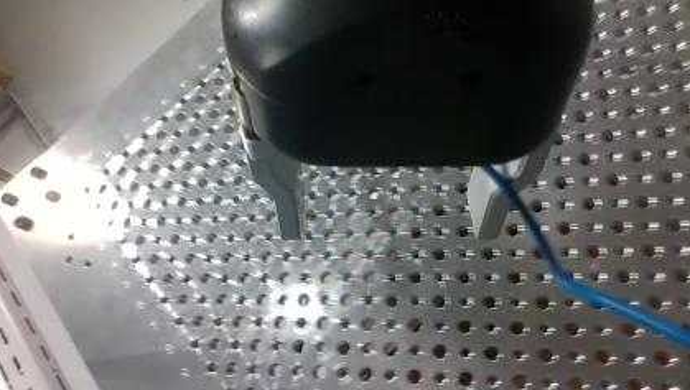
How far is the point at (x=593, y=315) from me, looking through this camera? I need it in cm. 26.7
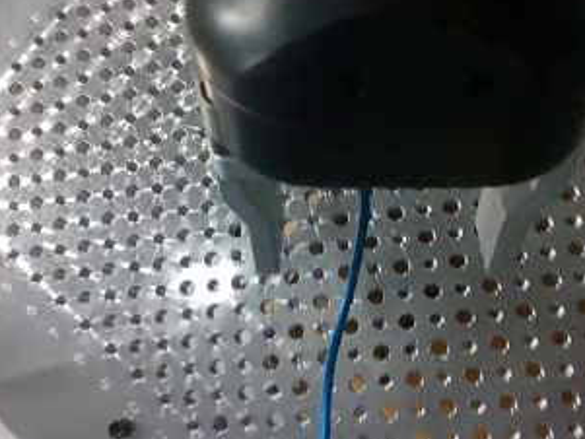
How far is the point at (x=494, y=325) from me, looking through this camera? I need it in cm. 27.9
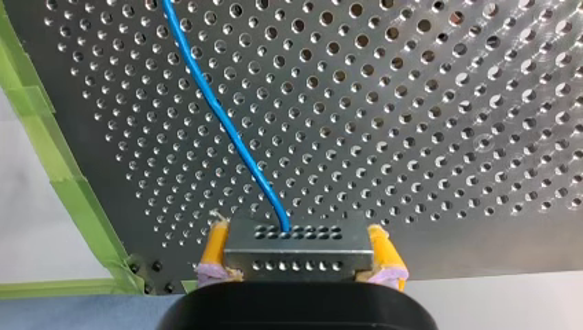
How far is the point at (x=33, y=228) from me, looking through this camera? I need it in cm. 45.5
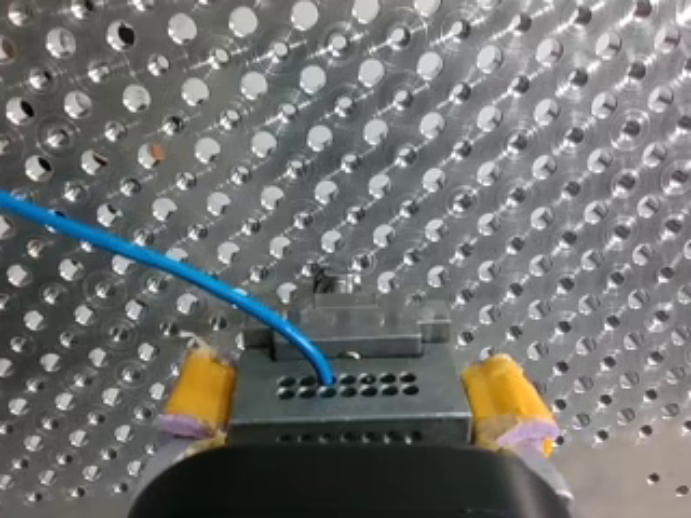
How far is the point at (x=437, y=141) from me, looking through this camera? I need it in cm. 23.4
